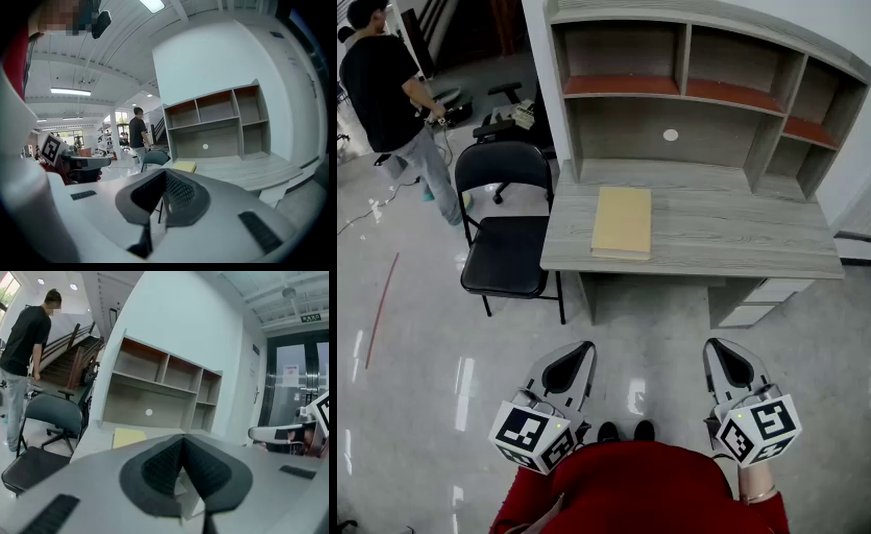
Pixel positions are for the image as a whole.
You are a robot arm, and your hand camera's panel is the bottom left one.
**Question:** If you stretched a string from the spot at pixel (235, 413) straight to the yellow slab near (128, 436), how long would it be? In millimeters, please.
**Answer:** 1421 mm

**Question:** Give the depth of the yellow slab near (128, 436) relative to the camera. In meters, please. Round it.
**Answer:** 0.53 m from the camera.

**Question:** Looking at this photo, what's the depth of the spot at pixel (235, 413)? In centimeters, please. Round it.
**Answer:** I'd say 136 cm.

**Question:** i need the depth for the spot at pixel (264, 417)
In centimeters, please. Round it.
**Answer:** Looks like 169 cm.

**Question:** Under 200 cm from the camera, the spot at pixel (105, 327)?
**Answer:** No.

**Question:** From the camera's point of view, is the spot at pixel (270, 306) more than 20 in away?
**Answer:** Yes.

